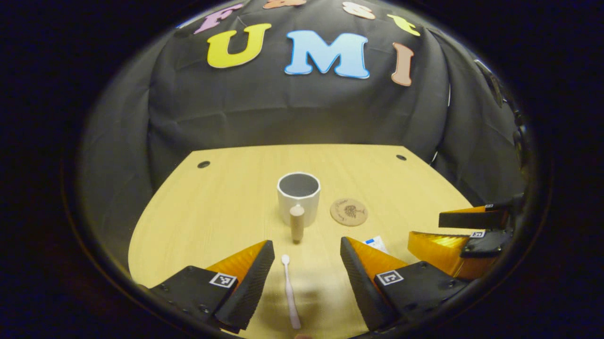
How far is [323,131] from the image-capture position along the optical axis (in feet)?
1.995

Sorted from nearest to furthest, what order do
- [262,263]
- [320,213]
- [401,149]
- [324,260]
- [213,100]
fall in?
[262,263] → [324,260] → [320,213] → [213,100] → [401,149]

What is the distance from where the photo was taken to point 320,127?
0.599 m

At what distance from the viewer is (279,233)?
0.993 feet

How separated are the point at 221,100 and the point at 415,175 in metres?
0.863

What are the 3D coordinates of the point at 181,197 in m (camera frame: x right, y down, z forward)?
(-0.399, 0.094, 0.373)

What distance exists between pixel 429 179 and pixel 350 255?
24.12 inches

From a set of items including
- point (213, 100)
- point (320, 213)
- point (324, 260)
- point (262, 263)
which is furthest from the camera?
point (213, 100)

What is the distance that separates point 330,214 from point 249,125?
48.6 cm

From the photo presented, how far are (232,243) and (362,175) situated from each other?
0.451m

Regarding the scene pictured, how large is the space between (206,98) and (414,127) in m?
0.990

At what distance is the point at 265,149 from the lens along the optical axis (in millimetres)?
633

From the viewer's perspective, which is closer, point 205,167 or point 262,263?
point 262,263

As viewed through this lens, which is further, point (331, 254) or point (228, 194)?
point (228, 194)

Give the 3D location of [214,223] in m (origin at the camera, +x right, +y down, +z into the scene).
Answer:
(-0.219, 0.147, 0.309)

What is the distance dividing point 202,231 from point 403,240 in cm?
48.5

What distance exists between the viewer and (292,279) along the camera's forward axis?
210 millimetres

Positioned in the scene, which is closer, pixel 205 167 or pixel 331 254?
pixel 331 254

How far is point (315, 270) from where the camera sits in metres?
0.226

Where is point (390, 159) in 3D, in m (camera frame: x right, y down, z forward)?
(0.391, -0.064, 0.593)

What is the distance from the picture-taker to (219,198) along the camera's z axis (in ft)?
1.266

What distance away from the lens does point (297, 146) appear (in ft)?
2.153

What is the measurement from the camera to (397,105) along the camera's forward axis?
1.778ft
